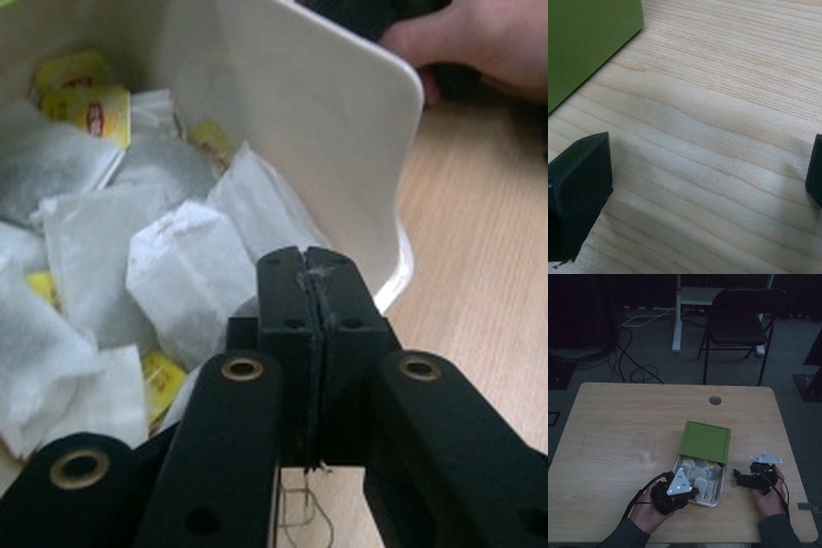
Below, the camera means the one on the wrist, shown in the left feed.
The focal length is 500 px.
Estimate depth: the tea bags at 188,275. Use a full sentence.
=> The distance between the lens and the tea bags at 188,275 is 15.8cm.
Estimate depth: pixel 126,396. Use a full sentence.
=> The distance between the lens and pixel 126,396 is 14.2cm.
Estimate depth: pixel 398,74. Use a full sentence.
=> The distance between the lens and pixel 398,74 is 12.7cm.
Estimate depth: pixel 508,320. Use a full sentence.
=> The distance between the lens and pixel 508,320 is 21.2cm.
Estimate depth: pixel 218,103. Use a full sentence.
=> The distance between the lens and pixel 218,103 is 18.2cm.
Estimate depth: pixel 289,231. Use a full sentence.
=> The distance between the lens and pixel 289,231 is 16.5cm.
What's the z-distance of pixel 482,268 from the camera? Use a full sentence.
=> Pixel 482,268 has a depth from the camera of 22.5cm.
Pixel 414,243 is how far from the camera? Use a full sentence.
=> Along the camera's viewing axis, pixel 414,243 is 23.2cm out.
